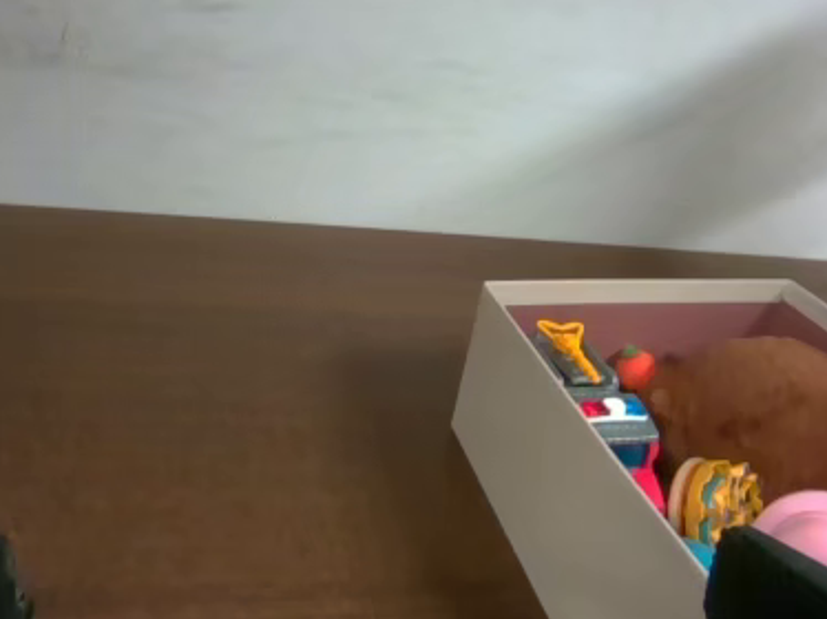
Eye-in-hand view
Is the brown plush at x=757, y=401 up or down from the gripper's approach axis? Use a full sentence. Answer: In the tool frame, pointing straight at the brown plush at x=757, y=401 requires the gripper to move down.
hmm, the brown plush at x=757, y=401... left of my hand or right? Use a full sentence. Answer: With respect to the fingers, the brown plush at x=757, y=401 is located on the right.
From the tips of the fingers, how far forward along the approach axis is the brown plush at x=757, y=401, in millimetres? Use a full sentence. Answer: For the fingertips to be even with the brown plush at x=757, y=401, the arm must advance 212 millimetres.
